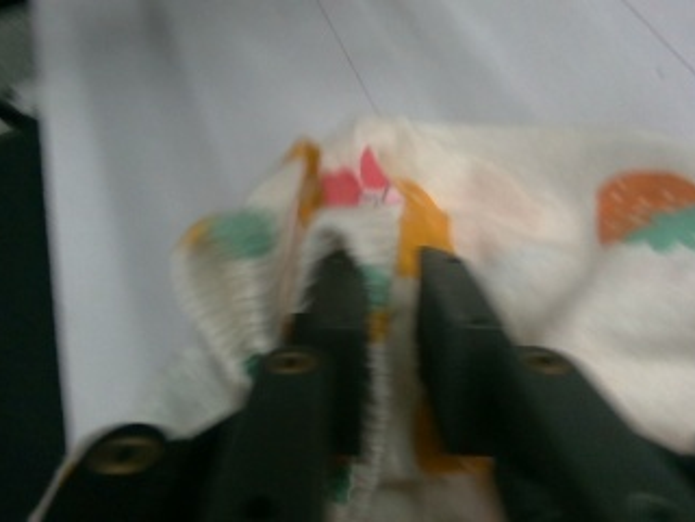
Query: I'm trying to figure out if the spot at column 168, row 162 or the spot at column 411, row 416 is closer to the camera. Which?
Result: the spot at column 411, row 416
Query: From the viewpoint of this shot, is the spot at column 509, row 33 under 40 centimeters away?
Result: yes
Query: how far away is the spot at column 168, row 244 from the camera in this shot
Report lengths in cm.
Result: about 14.0 centimeters
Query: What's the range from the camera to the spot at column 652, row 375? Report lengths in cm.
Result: about 7.8 centimeters
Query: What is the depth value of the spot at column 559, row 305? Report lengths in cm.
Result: about 8.8 centimeters
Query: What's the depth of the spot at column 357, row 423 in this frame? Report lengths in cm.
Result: about 7.1 centimeters
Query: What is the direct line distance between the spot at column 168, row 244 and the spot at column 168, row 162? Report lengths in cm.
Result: about 3.0 centimeters
